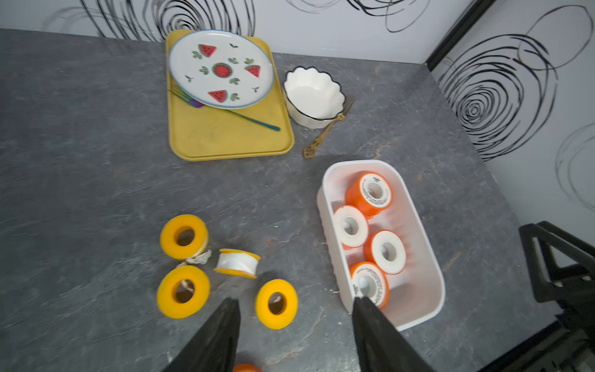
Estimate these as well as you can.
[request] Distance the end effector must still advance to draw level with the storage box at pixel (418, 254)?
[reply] 20.8 centimetres.
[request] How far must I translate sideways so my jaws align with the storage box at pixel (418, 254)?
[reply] Right 21.2 centimetres.
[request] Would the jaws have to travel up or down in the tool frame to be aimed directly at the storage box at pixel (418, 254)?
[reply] Down.
